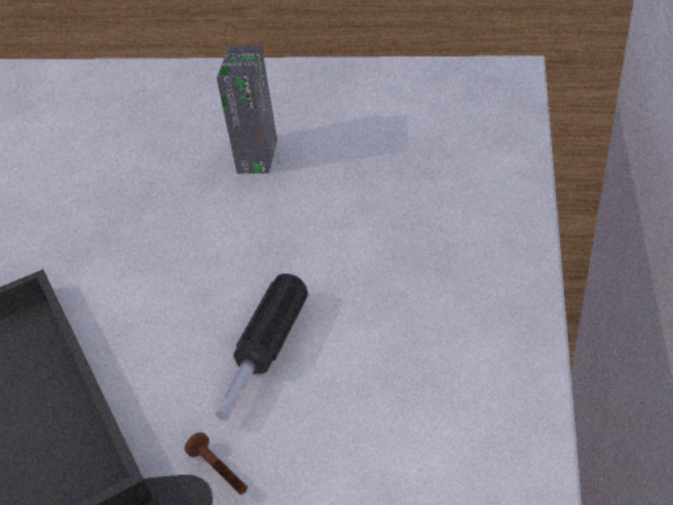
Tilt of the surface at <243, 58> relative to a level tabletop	0°
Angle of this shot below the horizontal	42°
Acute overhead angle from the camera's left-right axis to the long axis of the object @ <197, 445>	46°
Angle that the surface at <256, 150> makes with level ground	90°
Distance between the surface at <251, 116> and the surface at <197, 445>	0.267m
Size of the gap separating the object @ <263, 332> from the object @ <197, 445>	0.011m
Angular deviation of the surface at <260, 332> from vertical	82°
